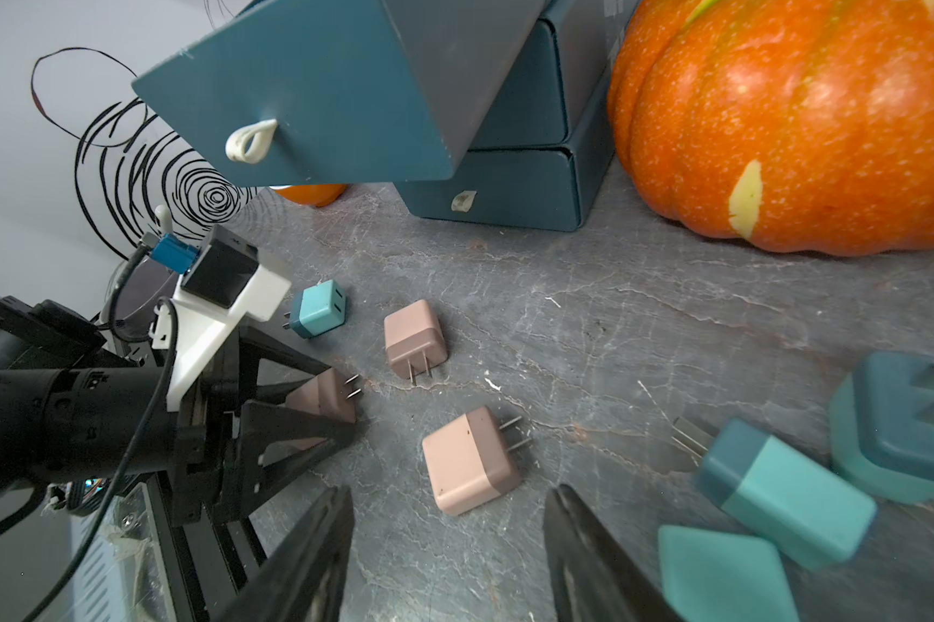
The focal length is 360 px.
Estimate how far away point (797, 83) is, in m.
0.154
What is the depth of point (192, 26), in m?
0.563
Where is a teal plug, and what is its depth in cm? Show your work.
Location: (758, 478)
Opposite edges: (741, 523), (791, 447)
Size in pixels = √((791 − 741)² + (523 − 447)²) = 91 px
True size ≈ 3.7 cm
Depth = focal length × true size / size in pixels = 360 × 3.7 / 91 = 14.6 cm
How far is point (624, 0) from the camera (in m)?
0.266
